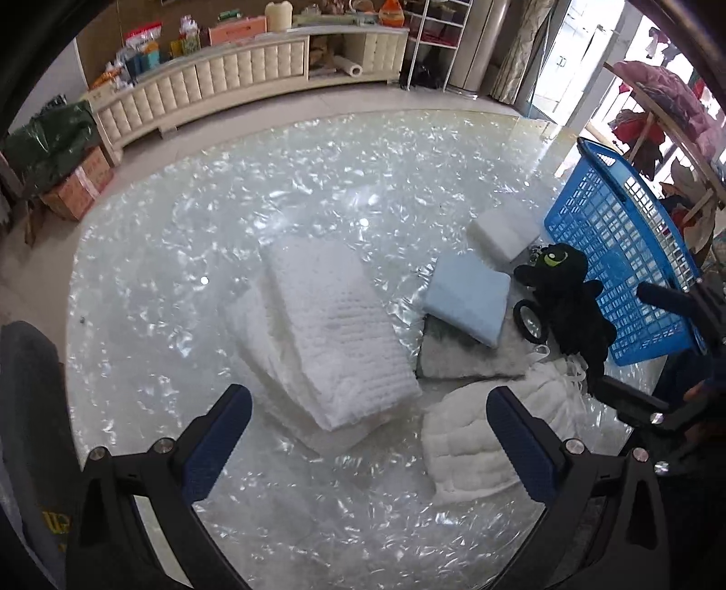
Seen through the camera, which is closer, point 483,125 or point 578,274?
point 578,274

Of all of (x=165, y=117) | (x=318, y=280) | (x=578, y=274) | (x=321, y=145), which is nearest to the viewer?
(x=318, y=280)

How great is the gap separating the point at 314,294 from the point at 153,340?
0.523ft

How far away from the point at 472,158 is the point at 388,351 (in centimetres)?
32.6

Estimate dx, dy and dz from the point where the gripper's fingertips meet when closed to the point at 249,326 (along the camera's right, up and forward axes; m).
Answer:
(-0.070, 0.021, 0.024)

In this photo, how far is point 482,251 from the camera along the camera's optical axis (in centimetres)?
26.2

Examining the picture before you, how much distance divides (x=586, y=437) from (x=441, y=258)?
0.790 ft

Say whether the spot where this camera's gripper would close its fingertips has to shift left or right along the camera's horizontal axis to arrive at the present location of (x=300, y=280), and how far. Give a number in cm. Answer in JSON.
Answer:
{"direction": "left", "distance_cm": 3.9}

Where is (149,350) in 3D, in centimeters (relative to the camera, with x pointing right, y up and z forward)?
(-18.6, -4.0, 18.1)

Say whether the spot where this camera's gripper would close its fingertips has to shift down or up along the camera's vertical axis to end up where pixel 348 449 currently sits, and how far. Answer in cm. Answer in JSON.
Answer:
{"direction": "down", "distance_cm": 6.7}

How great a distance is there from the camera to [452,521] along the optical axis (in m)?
0.16

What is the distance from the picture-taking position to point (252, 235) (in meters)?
0.24

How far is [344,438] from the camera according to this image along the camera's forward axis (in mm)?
169

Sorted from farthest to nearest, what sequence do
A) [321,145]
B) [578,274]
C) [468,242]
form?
1. [321,145]
2. [468,242]
3. [578,274]

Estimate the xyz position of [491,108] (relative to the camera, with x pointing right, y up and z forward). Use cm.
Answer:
(85.2, 133.4, 140.8)

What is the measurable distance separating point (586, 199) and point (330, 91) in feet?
4.89

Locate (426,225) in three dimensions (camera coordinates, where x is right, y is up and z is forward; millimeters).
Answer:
(60, 79, 269)

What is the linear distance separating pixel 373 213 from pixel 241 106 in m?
1.39

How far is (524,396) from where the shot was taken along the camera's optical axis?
18.3 centimetres

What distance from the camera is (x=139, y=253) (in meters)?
0.22

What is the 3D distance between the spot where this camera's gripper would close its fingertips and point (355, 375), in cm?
1.4

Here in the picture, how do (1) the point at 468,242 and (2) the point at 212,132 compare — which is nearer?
(1) the point at 468,242

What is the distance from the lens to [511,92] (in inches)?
54.07

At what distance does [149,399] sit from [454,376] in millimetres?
247

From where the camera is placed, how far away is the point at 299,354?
13.4 centimetres

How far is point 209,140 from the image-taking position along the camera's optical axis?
3.039ft

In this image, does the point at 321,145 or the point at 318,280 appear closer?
the point at 318,280
